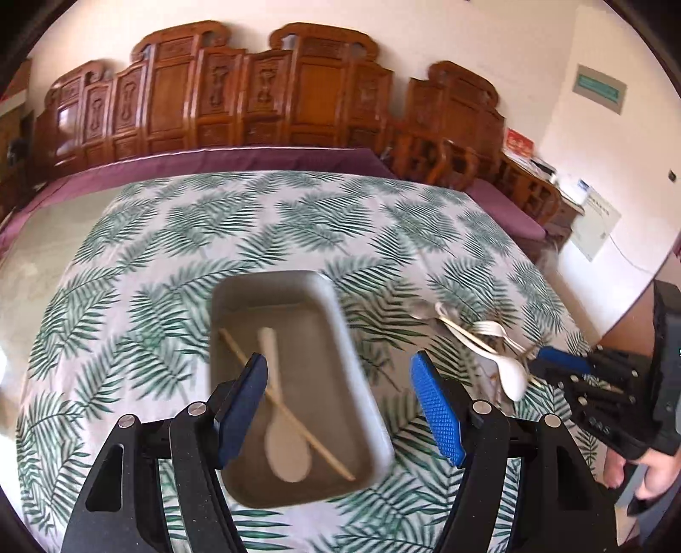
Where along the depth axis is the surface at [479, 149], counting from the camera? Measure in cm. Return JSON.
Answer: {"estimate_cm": 124.7}
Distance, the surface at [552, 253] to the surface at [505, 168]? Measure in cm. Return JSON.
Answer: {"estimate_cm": 68.7}
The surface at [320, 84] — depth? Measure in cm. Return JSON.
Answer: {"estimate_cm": 92.0}
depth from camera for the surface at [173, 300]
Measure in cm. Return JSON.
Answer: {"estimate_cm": 27.0}
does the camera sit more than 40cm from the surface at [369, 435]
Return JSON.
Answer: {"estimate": false}
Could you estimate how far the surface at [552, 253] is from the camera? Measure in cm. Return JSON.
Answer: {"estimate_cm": 135.9}
